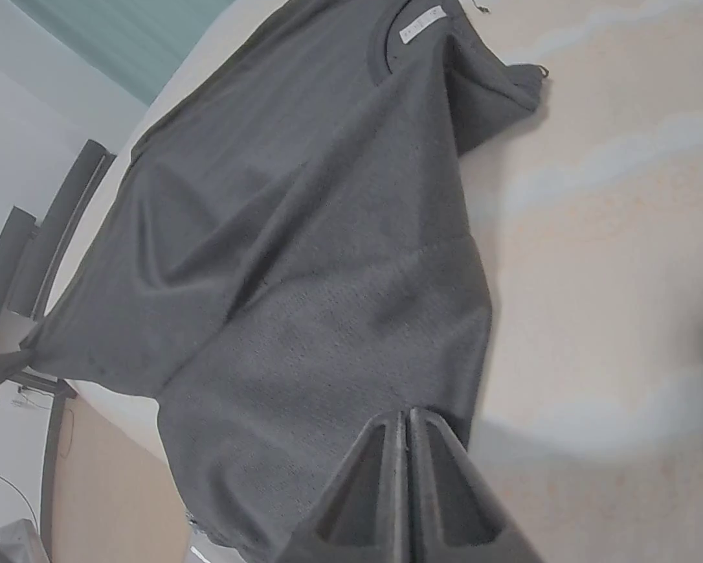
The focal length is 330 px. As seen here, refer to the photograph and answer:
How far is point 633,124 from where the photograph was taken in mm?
81

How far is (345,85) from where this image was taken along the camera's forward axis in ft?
0.601

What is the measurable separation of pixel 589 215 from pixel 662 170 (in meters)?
0.029

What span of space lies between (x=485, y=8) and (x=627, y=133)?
128mm

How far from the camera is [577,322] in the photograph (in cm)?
7.9

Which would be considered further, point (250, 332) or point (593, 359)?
point (250, 332)

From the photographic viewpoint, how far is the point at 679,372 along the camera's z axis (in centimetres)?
5.8

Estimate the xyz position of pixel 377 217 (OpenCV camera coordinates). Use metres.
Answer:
(0.008, -0.020, 0.105)

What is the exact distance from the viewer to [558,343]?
8.0 centimetres

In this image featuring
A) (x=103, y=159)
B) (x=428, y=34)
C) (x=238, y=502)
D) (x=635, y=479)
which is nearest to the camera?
(x=635, y=479)

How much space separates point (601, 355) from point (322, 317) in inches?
3.37

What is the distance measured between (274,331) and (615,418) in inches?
4.54

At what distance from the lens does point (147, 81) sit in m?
2.030

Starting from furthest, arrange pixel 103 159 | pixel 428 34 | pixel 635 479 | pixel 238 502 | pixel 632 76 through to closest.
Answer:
pixel 103 159 > pixel 428 34 > pixel 238 502 > pixel 632 76 > pixel 635 479

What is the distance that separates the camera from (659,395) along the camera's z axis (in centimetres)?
6.0

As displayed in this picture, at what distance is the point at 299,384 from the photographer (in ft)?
0.397

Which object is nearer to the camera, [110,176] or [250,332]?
[250,332]

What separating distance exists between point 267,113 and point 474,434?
241 millimetres

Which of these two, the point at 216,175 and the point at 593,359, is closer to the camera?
the point at 593,359

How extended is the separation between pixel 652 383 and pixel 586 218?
51 millimetres

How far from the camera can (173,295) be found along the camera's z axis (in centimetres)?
20.4

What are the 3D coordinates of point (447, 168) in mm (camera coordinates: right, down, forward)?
(29, -34, 95)

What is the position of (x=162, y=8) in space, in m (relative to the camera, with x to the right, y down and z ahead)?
(-1.184, -1.542, 1.471)
